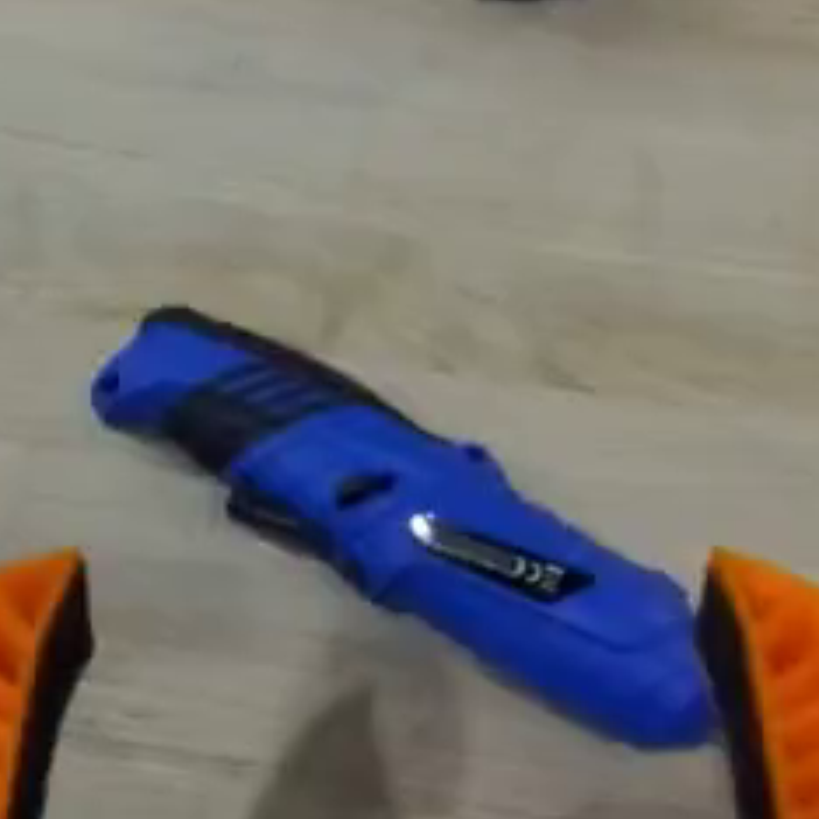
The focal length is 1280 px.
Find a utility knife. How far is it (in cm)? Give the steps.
Location: (414, 551)
Edge pixels: (376, 605), (470, 445)
Apparent span = sqrt((470 - 376)^2 + (605 - 445)^2) = 186 px
Actual span: about 5.4 cm
Depth = focal length * actual span / apparent span = 1280 * 5.4 / 186 = 37.2 cm
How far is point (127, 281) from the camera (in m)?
0.427
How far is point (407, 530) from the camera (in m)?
0.356
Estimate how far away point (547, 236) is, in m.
0.423
